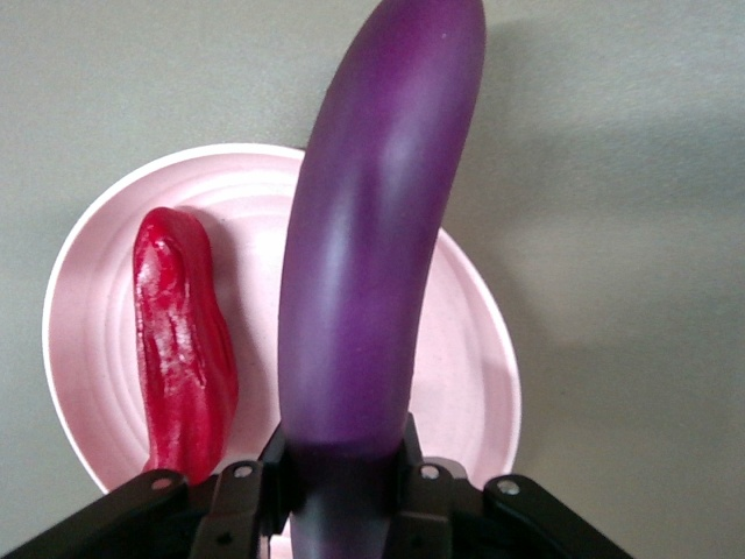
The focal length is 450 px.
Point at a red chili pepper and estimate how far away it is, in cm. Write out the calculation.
Pixel: (184, 348)
Endpoints: (138, 348), (230, 342)
Apparent size = √((230 − 138)² + (348 − 342)²) = 92 px
True size ≈ 3.4 cm
Depth = focal length × true size / apparent size = 450 × 3.4 / 92 = 16.6 cm
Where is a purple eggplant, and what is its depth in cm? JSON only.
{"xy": [389, 134], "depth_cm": 9.3}
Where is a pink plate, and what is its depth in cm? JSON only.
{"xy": [236, 186], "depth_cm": 17.4}
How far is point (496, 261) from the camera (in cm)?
17.2
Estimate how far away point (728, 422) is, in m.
0.173
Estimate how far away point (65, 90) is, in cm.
18.4
